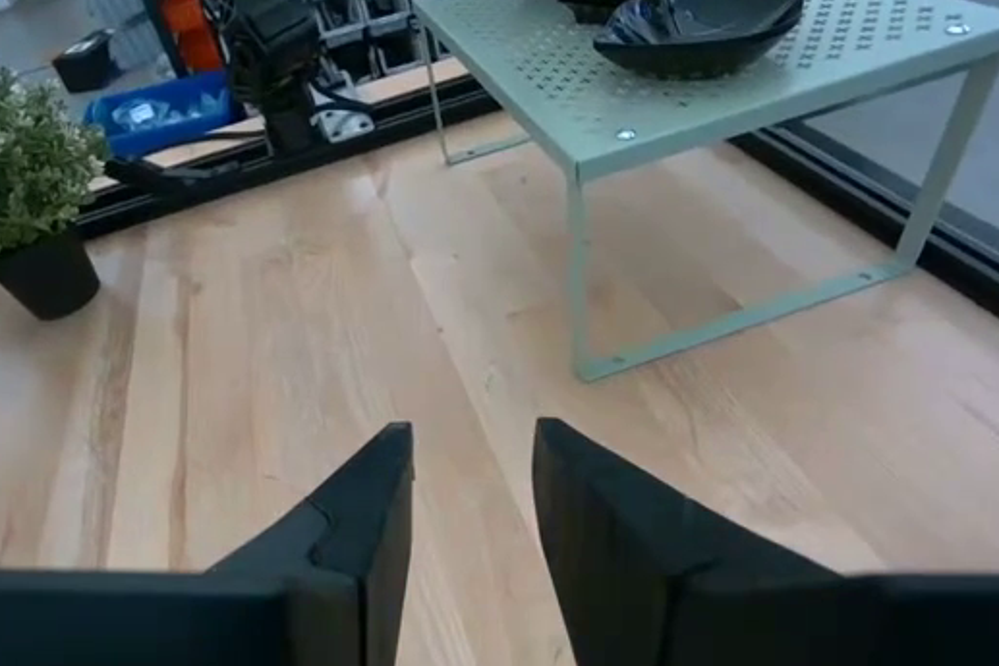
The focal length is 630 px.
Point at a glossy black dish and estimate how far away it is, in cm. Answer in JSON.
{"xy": [685, 31], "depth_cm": 31.3}
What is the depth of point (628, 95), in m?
0.322
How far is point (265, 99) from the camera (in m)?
0.628
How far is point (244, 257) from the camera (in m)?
0.574
